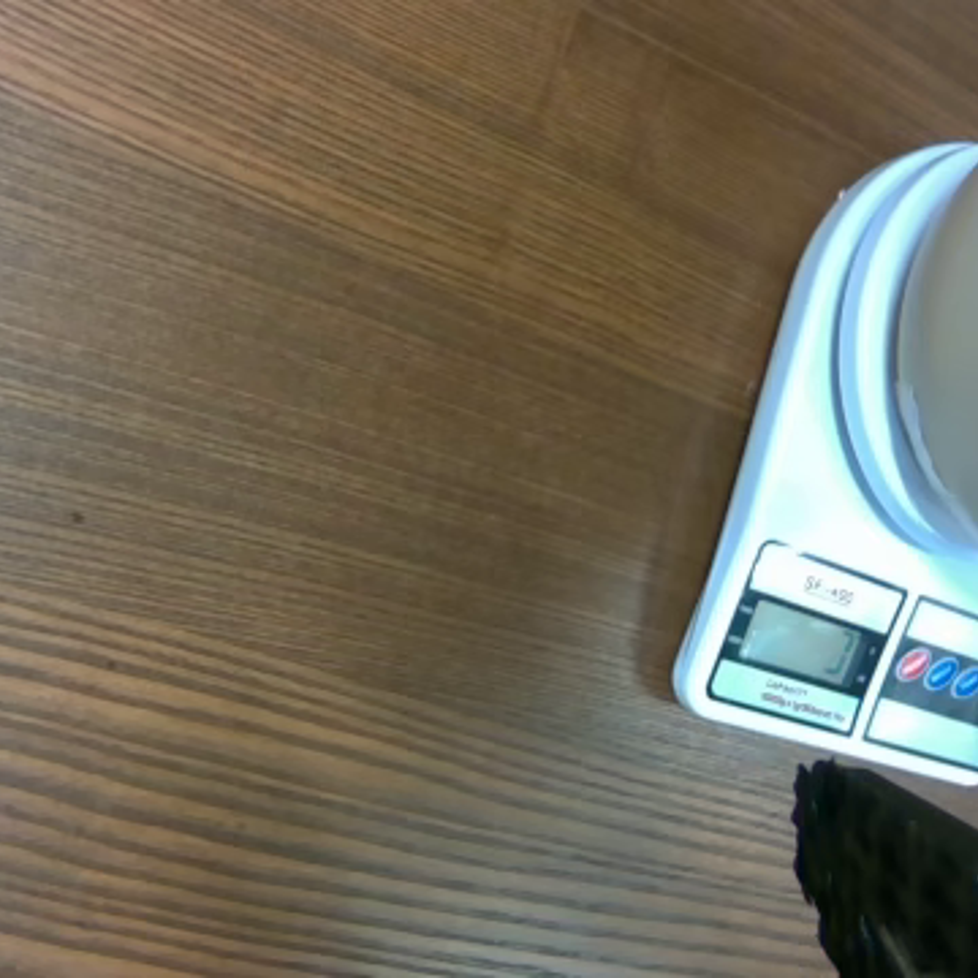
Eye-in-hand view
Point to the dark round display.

This photo doesn't show any dark round display.

